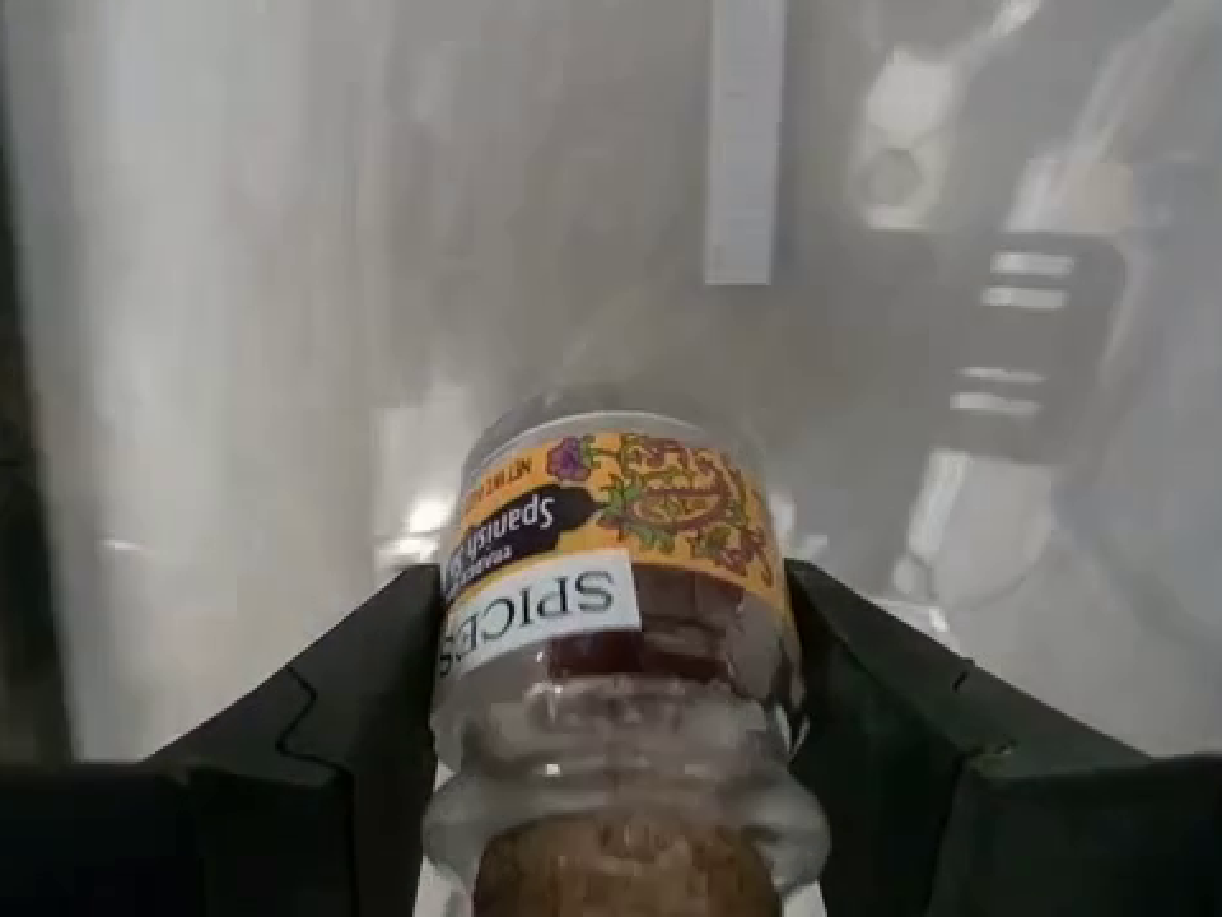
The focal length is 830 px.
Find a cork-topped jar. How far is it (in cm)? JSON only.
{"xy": [619, 806], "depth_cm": 7.1}
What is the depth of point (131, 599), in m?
0.175
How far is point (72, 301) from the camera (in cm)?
14.9
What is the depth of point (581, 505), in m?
0.089
